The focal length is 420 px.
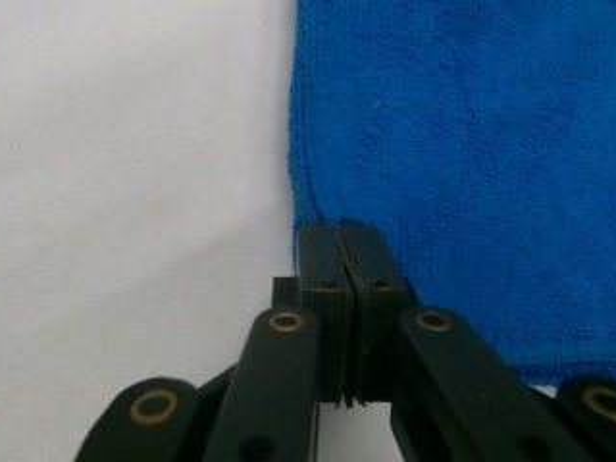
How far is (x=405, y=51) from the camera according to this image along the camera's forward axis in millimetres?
147

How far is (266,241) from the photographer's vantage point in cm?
12.3

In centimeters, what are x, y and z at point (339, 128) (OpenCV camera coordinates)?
(0.9, -3.0, 12.4)

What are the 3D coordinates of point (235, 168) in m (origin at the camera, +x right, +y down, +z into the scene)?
(-0.023, -0.020, 0.130)

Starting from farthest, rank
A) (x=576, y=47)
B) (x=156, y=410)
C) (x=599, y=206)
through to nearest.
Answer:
(x=576, y=47) → (x=599, y=206) → (x=156, y=410)

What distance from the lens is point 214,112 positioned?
136 millimetres

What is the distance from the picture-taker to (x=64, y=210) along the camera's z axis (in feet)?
0.381

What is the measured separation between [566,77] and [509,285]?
3.73 inches

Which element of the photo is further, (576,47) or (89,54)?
(576,47)

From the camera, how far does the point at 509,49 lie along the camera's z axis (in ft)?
0.525

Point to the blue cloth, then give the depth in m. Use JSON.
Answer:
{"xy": [503, 162], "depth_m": 0.133}

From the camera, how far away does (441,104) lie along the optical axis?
0.461 feet

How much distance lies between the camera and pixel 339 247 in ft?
0.298

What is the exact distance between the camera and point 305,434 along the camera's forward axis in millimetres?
49

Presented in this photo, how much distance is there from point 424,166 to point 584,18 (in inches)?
4.31

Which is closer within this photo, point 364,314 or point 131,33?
point 364,314

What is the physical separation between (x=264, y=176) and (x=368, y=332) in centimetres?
6.8

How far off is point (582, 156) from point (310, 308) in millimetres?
116
